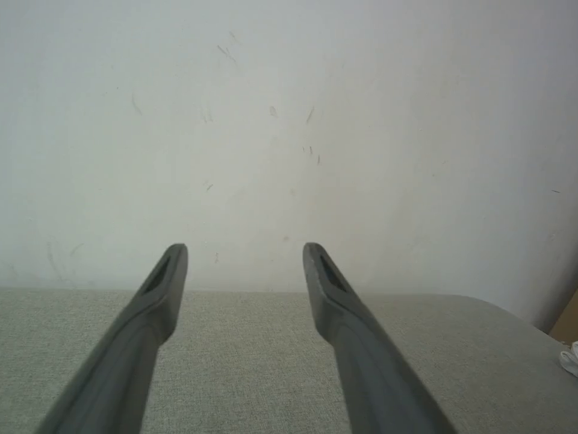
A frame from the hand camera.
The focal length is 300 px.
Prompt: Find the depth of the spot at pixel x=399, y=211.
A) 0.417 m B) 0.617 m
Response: B

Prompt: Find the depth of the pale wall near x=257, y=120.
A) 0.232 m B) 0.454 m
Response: B

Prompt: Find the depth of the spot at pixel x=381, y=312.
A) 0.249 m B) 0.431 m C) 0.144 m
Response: B

